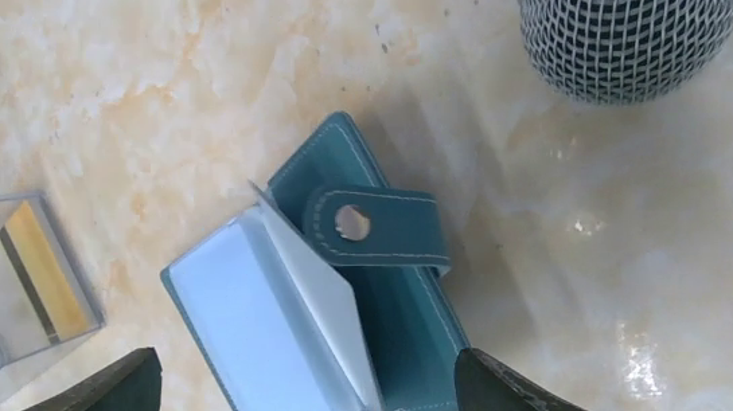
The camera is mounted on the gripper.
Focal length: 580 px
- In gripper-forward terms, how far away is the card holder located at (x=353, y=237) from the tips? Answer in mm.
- roughly 33 mm
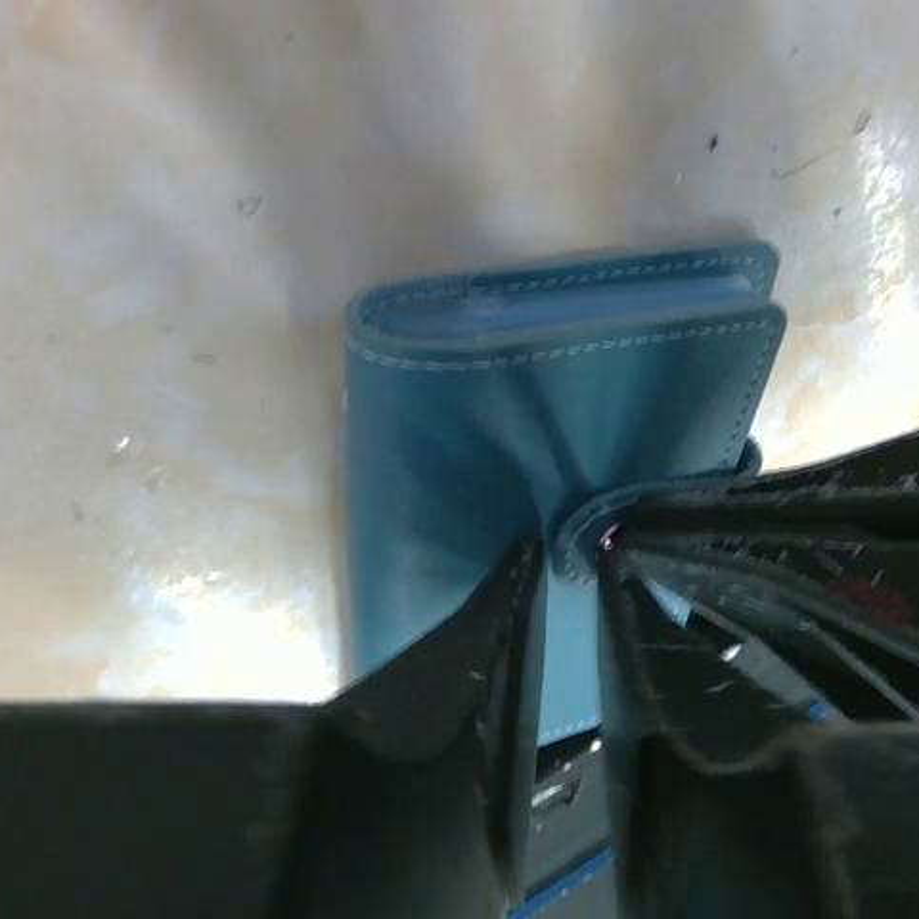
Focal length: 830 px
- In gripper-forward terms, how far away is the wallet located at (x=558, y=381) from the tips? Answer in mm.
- roughly 9 mm
